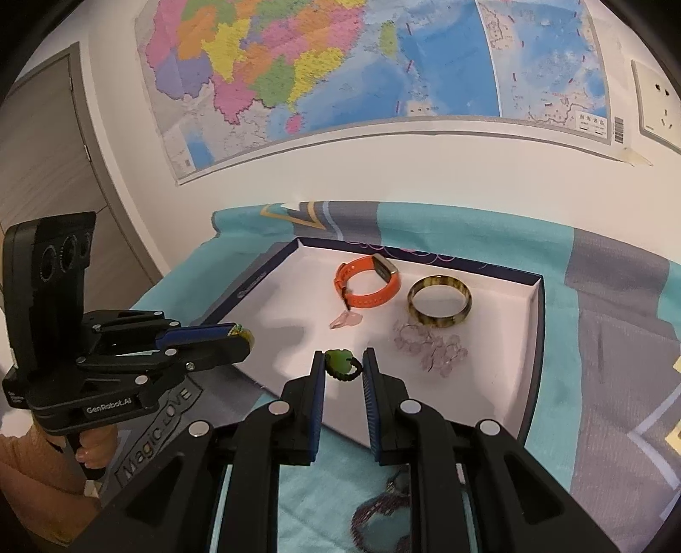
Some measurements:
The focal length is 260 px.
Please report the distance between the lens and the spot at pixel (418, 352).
20.2 cm.
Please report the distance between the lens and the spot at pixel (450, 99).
20.4 cm.
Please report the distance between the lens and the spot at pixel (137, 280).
112.5 cm.
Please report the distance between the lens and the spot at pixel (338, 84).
25.1 cm.
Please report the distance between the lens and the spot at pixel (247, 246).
45.3 cm.
